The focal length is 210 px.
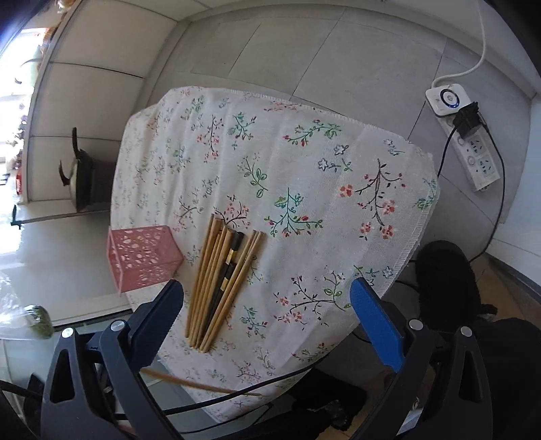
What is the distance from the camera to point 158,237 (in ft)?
0.94

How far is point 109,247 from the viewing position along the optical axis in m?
0.26

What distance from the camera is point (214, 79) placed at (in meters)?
0.61

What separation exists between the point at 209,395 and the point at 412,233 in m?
0.46

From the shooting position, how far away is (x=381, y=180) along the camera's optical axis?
5.41 inches

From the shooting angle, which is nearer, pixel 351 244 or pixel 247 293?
pixel 351 244

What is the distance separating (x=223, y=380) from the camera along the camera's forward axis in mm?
273

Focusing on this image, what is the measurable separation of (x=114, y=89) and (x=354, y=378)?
1.60 meters

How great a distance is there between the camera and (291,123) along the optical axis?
0.18 meters

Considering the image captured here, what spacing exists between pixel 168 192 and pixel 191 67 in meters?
0.79

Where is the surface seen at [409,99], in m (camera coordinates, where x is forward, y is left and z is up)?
(0.298, -0.296, 0.257)

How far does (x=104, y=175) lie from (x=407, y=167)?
117.1 centimetres

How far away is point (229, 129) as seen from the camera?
0.719 feet

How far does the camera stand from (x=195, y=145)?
258 millimetres

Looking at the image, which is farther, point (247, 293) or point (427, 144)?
point (427, 144)

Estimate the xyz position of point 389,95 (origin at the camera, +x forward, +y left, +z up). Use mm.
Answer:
(323, -258, 270)

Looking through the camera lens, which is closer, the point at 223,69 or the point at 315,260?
the point at 315,260

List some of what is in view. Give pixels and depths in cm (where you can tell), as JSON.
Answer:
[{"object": "table", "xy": [304, 152], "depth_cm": 17.1}, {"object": "black chair", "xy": [446, 281]}, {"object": "pink basket", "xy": [141, 258], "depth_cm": 24.3}, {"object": "dark stand", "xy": [101, 183], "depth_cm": 79.4}, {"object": "power strip", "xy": [473, 152]}]
